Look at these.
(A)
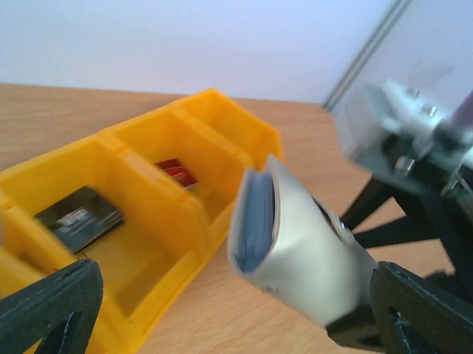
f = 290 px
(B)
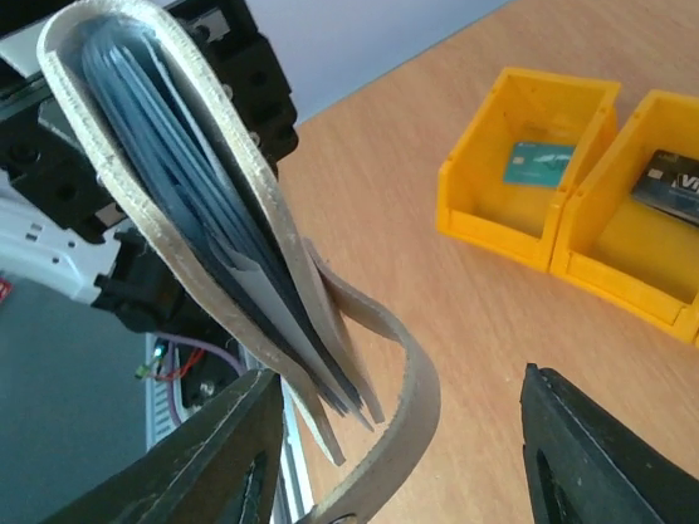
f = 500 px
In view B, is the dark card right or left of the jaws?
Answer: right
